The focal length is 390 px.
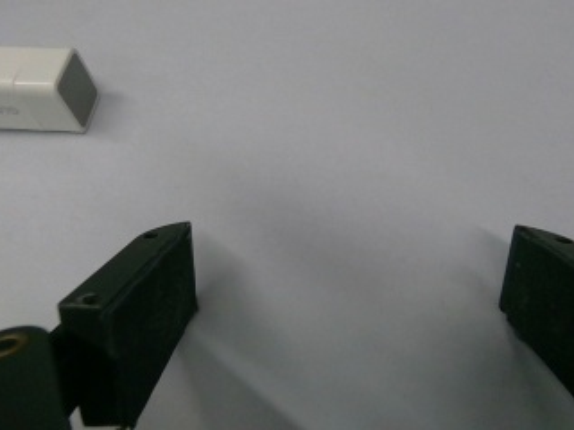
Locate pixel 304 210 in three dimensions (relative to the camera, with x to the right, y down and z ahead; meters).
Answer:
(0.005, -0.001, 0.113)

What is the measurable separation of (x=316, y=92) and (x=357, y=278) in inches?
2.72

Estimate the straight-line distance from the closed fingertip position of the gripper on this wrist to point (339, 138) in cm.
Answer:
3.4

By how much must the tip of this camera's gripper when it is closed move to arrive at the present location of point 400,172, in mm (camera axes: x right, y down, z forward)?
(20, -19, 7)

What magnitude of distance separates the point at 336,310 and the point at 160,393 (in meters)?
0.046

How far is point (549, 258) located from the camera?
2.75 inches

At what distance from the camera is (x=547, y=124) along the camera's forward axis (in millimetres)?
126

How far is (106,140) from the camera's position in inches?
5.08

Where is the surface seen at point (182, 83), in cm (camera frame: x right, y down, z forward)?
(-3.7, -4.7, 14.1)

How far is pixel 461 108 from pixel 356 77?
0.126 ft

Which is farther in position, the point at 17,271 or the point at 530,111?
the point at 530,111

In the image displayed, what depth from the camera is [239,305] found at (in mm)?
101

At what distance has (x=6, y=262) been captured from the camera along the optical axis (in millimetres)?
109

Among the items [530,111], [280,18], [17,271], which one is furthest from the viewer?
[280,18]

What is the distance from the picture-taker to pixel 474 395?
3.46 inches

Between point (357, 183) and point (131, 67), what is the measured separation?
9.5 centimetres

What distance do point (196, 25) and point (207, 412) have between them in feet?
0.456

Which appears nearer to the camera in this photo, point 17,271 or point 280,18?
point 17,271

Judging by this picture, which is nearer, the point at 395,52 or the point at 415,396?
the point at 415,396

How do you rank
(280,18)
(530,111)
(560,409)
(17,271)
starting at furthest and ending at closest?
(280,18), (530,111), (17,271), (560,409)

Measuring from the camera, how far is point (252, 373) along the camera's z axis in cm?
9.3

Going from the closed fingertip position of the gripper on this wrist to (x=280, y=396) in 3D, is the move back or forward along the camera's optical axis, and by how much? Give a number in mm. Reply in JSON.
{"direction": "back", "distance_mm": 22}

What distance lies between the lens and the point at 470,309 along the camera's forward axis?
0.098 metres

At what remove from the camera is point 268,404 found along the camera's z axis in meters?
0.089

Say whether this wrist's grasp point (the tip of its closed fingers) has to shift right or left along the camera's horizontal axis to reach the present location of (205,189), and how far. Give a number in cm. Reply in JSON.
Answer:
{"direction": "left", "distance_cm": 4.0}

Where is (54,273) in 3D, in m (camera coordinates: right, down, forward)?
(-0.062, 0.016, 0.107)

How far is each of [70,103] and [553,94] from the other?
0.527 ft
